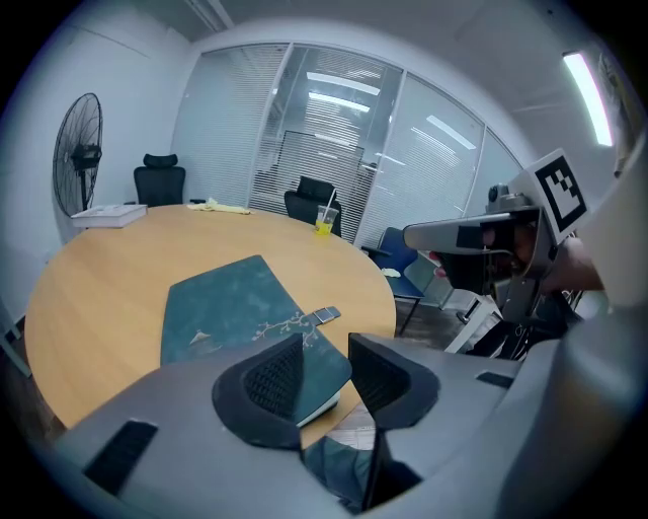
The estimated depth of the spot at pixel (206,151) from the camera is 1.046 m.
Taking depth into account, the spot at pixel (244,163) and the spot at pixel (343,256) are 1.299 m apart.
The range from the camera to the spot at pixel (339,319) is 0.225 m.
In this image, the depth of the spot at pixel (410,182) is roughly 1.231 m.
